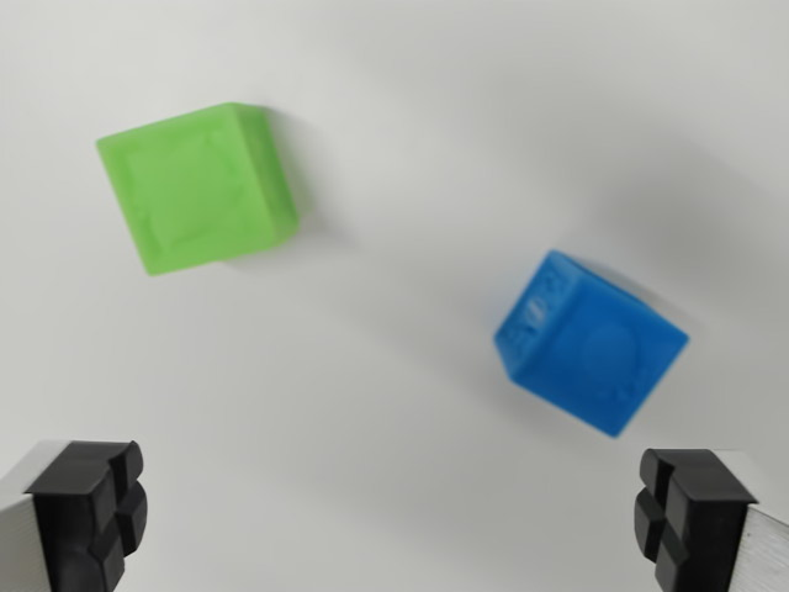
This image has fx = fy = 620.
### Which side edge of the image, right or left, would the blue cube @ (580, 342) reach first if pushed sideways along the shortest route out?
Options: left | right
right

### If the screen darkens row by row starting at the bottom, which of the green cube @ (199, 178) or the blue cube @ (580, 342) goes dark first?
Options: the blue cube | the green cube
the blue cube

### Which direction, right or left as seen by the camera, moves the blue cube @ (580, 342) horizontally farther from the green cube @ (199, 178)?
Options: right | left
right

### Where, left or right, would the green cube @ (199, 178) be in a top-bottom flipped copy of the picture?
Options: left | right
left

